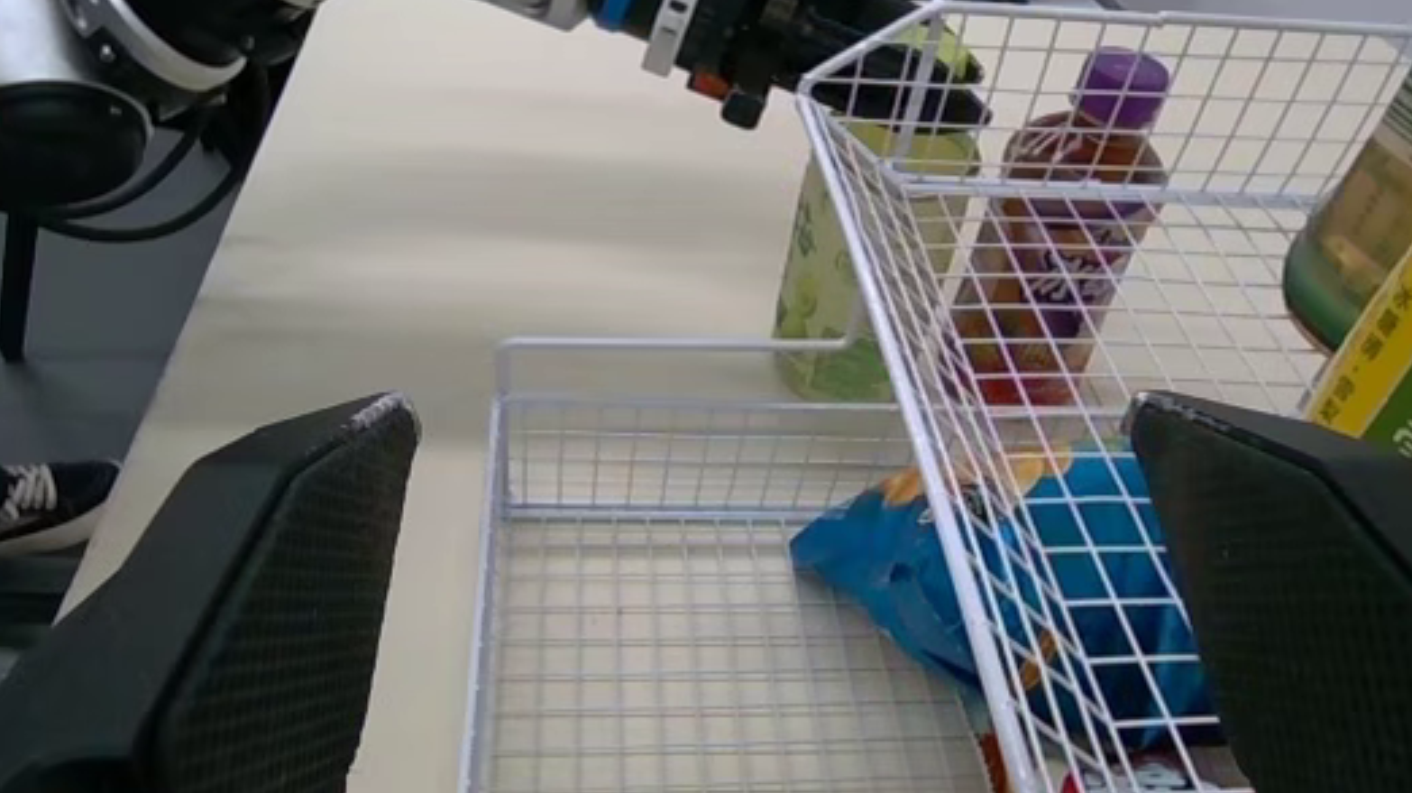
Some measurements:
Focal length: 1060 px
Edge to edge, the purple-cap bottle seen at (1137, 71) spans 3 centimeters.
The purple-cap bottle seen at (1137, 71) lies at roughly 34 centimeters from the camera.
